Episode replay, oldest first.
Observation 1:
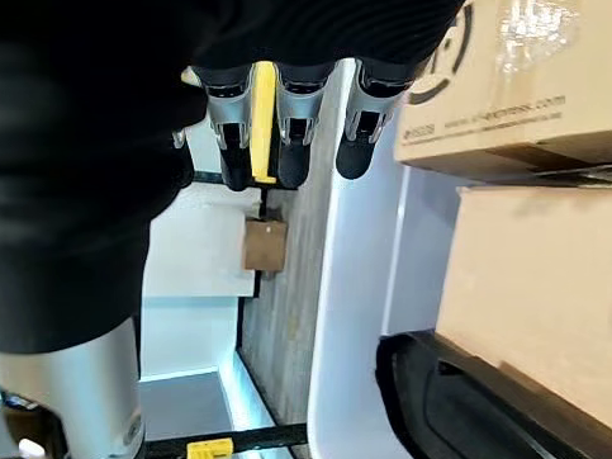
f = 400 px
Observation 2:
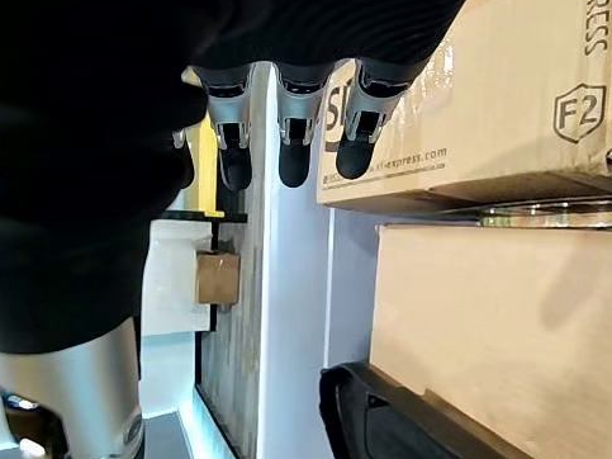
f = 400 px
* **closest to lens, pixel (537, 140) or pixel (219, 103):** pixel (219, 103)
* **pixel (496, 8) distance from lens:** 10.9 inches
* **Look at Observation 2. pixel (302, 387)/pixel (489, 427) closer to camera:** pixel (489, 427)
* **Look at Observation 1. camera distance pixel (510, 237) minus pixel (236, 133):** 7.7 inches
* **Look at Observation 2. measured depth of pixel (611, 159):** 8.8 inches
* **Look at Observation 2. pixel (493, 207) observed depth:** 14.1 inches
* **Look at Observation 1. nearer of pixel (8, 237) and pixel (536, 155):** pixel (8, 237)
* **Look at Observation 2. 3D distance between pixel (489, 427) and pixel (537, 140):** 8.1 inches
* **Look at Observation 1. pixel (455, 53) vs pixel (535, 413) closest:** pixel (535, 413)
